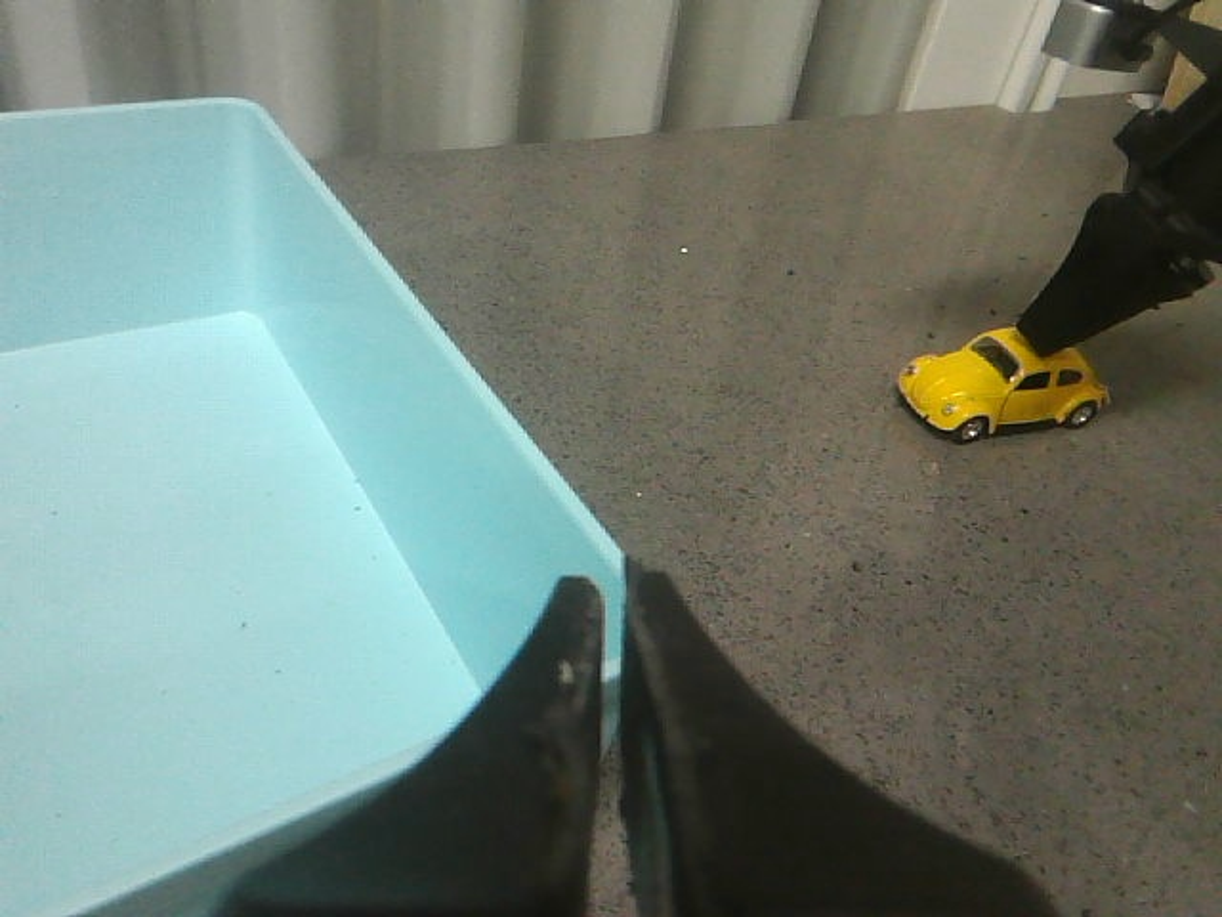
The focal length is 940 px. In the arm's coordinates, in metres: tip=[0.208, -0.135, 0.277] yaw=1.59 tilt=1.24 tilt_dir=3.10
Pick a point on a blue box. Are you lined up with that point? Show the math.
Blue box: pixel (287, 535)
Spot straight below the gripper: below the picture
Gap right in the picture ≈ -0.082 m
Gap up in the picture ≈ 0.162 m
Picture right, in the arm's axes = (cos(yaw), sin(yaw)) = (cos(1.59), sin(1.59)) = (-0.019, 1.000)
Picture up, in the arm's axes = (-sin(yaw), cos(yaw)) = (-1.000, -0.019)
Move = gap right · picture right + gap up · picture up = -0.082 · (-0.019, 1.000) + 0.162 · (-1.000, -0.019) = (-0.160, -0.085) m
New position = tip + move = (0.208, -0.135) + (-0.160, -0.085) = (0.048, -0.220) m
Length of the move = √((-0.160)² + (-0.085)²) = 0.181 m
Lined up (within 0.02 m)? 0.181 ≥ 0.02, so no
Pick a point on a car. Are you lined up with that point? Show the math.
Car: pixel (995, 383)
Spot straight below the gripper: below the picture
Gap right in the picture ≈ 0.214 m
Gap up in the picture ≈ 0.286 m
Picture right, in the arm's axes = (cos(yaw), sin(yaw)) = (cos(1.59), sin(1.59)) = (-0.019, 1.000)
Picture up, in the arm's axes = (-sin(yaw), cos(yaw)) = (-1.000, -0.019)
Move = gap right · picture right + gap up · picture up = 0.214 · (-0.019, 1.000) + 0.286 · (-1.000, -0.019) = (-0.290, 0.209) m
New position = tip + move = (0.208, -0.135) + (-0.290, 0.209) = (-0.082, 0.074) m
Length of the move = √((-0.290)² + 0.209²) = 0.357 m
Lined up (within 0.02 m)? 0.357 ≥ 0.02, so no
